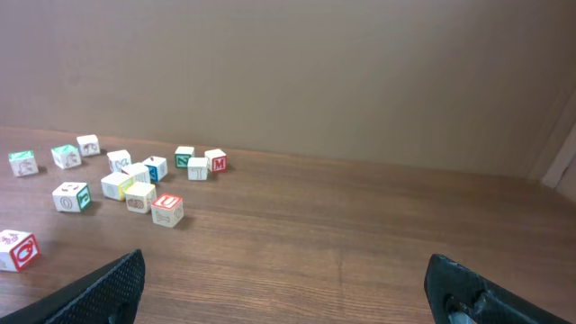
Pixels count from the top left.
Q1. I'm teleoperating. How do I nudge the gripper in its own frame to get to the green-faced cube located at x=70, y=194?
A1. left: 28.7 centimeters, then down: 12.9 centimeters, then forward: 25.8 centimeters

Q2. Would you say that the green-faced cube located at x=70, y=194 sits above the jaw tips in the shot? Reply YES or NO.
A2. YES

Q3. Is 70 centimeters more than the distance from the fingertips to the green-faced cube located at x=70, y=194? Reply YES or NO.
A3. YES

